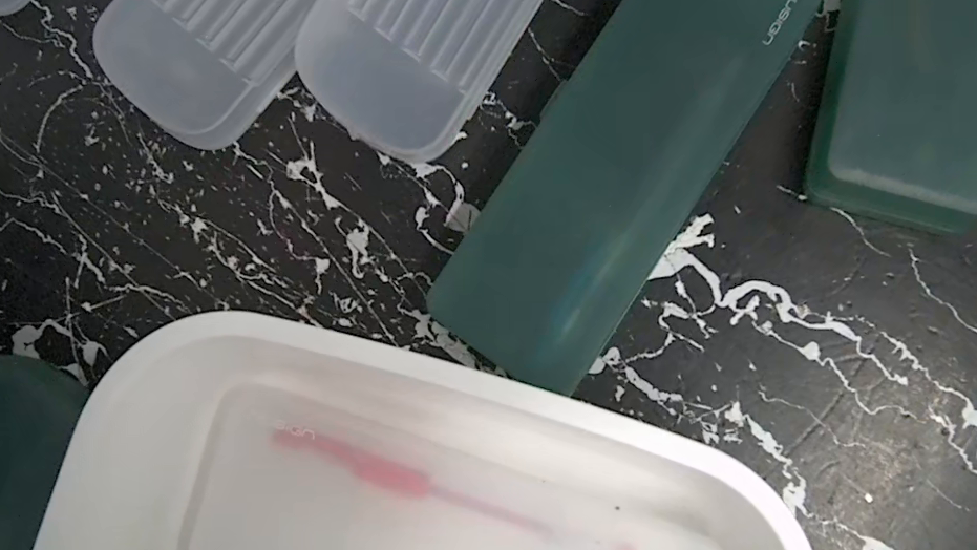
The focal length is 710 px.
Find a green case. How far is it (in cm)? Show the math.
Pixel: (545, 274)
Edges: (550, 103), (698, 198)
Span in pixels = sqrt((698 - 550)^2 + (198 - 103)^2) = 176 px
Actual span: about 6.9 cm
Distance = focal length * actual span / span in pixels = 710 * 6.9 / 176 = 27.8 cm
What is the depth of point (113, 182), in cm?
31.6
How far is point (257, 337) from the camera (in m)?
0.233
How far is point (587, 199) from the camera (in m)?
0.279
